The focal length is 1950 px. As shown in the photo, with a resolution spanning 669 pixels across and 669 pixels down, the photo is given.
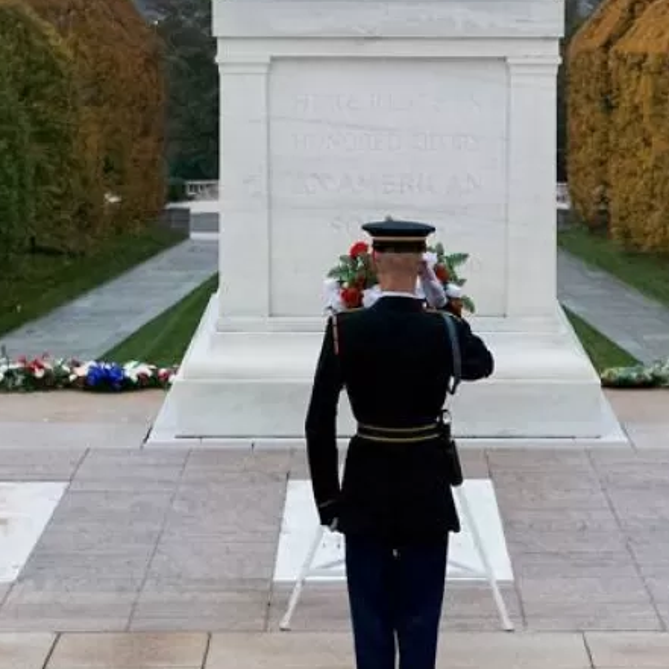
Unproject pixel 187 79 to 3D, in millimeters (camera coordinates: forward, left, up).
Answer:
(66200, 4947, 8574)

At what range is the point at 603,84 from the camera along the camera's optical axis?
44.3 m

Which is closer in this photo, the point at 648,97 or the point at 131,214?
the point at 648,97

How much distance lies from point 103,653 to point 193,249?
43070mm

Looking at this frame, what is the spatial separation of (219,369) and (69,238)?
2987 centimetres

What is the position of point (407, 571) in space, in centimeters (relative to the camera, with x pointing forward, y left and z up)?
(505, -19, -61)

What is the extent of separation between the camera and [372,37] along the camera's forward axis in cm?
945

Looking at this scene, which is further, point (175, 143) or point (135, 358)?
point (175, 143)

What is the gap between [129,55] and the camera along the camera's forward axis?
48.0 metres

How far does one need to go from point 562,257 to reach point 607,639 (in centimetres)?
3896

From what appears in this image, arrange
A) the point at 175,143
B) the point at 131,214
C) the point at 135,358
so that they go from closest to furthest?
the point at 135,358, the point at 131,214, the point at 175,143

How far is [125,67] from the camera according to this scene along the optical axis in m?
47.1

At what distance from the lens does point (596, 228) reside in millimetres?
47831

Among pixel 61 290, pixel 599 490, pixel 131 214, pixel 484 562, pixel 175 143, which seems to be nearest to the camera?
pixel 484 562

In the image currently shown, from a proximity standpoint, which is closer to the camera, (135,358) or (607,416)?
(607,416)

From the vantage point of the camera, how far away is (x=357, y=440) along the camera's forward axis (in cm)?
512

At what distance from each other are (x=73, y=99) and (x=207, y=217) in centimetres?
1542

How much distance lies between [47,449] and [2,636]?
2.69 meters

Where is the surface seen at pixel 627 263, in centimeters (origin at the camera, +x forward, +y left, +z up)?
(4137, -622, 152)

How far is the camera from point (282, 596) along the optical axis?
273 inches

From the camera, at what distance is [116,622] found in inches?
262

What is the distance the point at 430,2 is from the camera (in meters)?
9.41

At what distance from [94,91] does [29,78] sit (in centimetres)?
885
